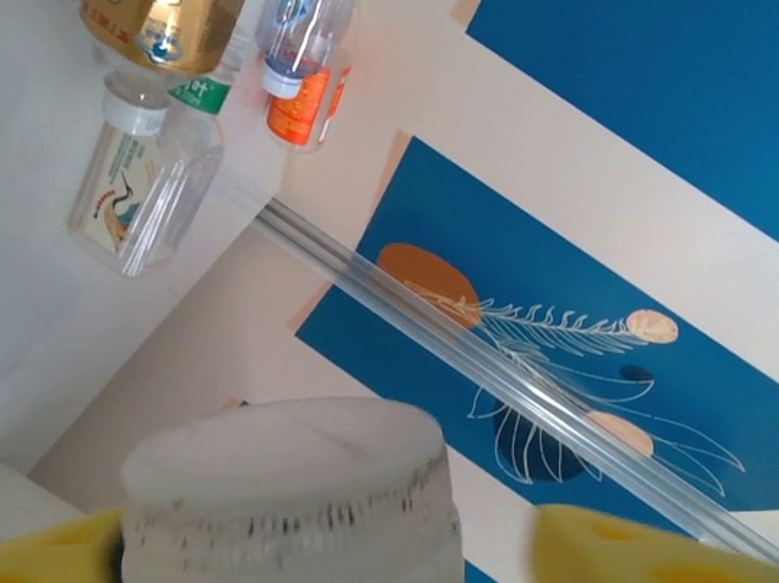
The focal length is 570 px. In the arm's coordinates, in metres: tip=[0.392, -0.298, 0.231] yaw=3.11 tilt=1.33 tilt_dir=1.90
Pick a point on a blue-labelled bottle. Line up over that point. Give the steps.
Blue-labelled bottle: at (307, 9)
Spot straight below the gripper: left of the image
Offset right in the image ~ 0.197 m
Offset up in the image ~ -0.315 m
Image right, in the arm's axes = (cos(yaw), sin(yaw)) = (cos(3.11), sin(3.11)) = (-1.000, 0.032)
Image up, in the arm's axes = (-sin(yaw), cos(yaw)) = (-0.032, -1.000)
Move = offset right * image right + offset up * image up = 0.197 * (-1.000, 0.032) + (-0.315) * (-0.032, -1.000) = (-0.187, 0.321) m
Goal = tip + move = (0.392, -0.298) + (-0.187, 0.321) = (0.205, 0.023) m
Length of the move = sqrt((-0.187)**2 + 0.321**2) = 0.371 m
Lined up before moving (within 0.02 m)? 0.371 >= 0.02, so no
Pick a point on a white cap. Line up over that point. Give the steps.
White cap: at (285, 88)
Spot straight below the gripper: left of the image
Offset right in the image ~ 0.150 m
Offset up in the image ~ -0.350 m
Image right, in the arm's axes = (cos(yaw), sin(yaw)) = (cos(3.11), sin(3.11)) = (-1.000, 0.032)
Image up, in the arm's axes = (-sin(yaw), cos(yaw)) = (-0.032, -1.000)
Move = offset right * image right + offset up * image up = 0.150 * (-1.000, 0.032) + (-0.350) * (-0.032, -1.000) = (-0.139, 0.355) m
Goal = tip + move = (0.392, -0.298) + (-0.139, 0.355) = (0.253, 0.057) m
Length of the move = sqrt((-0.139)**2 + 0.355**2) = 0.381 m
Lined up before moving (within 0.02 m)? 0.381 >= 0.02, so no
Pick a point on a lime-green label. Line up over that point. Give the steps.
Lime-green label: at (201, 93)
Spot straight below the gripper: left of the image
Offset right in the image ~ 0.089 m
Offset up in the image ~ -0.226 m
Image right, in the arm's axes = (cos(yaw), sin(yaw)) = (cos(3.11), sin(3.11)) = (-1.000, 0.032)
Image up, in the arm's axes = (-sin(yaw), cos(yaw)) = (-0.032, -1.000)
Move = offset right * image right + offset up * image up = 0.089 * (-1.000, 0.032) + (-0.226) * (-0.032, -1.000) = (-0.082, 0.229) m
Goal = tip + move = (0.392, -0.298) + (-0.082, 0.229) = (0.310, -0.069) m
Length of the move = sqrt((-0.082)**2 + 0.229**2) = 0.243 m
Lined up before moving (within 0.02 m)? 0.243 >= 0.02, so no
